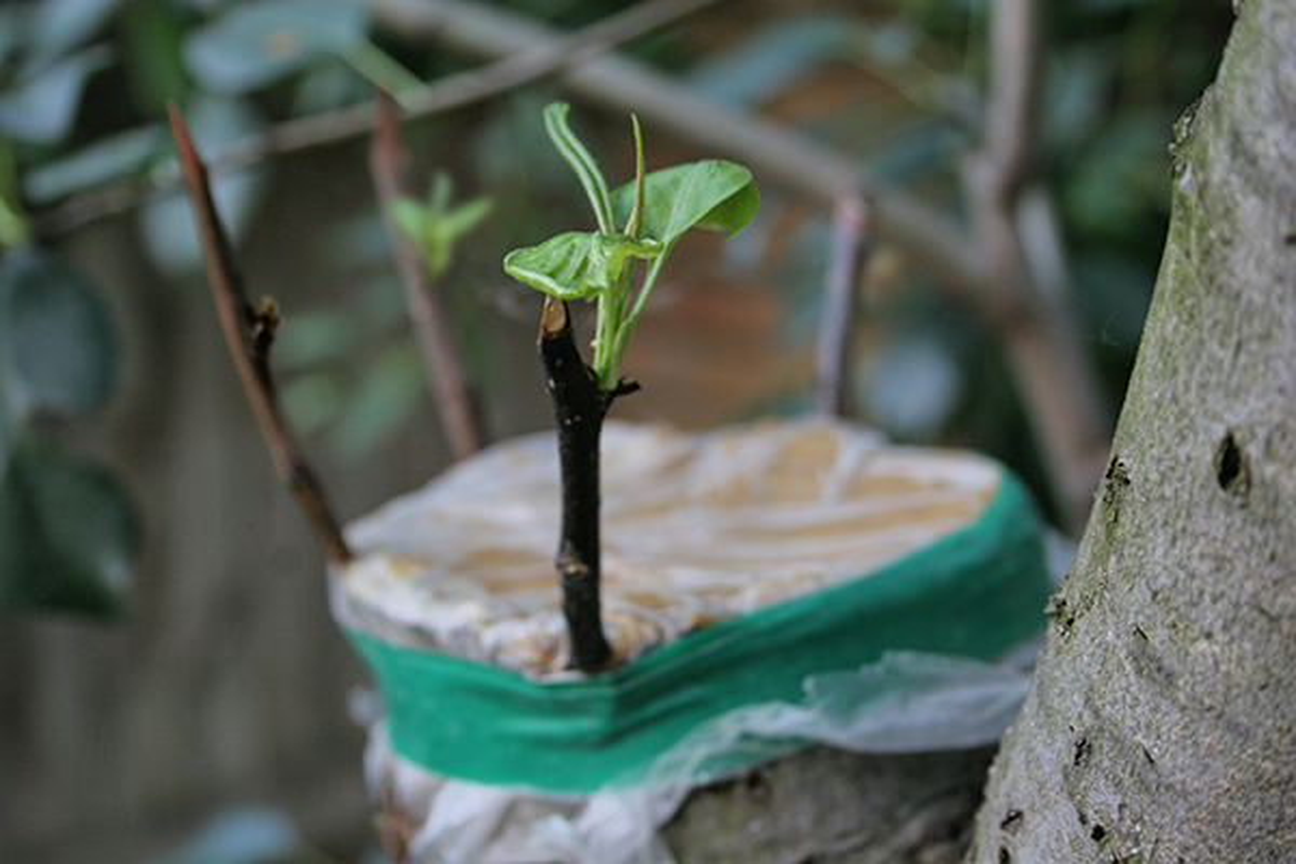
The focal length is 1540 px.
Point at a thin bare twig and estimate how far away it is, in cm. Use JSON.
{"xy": [253, 348], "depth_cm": 29.0}
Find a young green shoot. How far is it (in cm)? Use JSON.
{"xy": [621, 312], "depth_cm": 22.4}
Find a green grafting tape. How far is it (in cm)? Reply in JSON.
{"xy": [711, 662], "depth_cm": 29.5}
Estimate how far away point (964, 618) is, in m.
0.321
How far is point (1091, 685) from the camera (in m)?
0.227
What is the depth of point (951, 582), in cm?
31.3
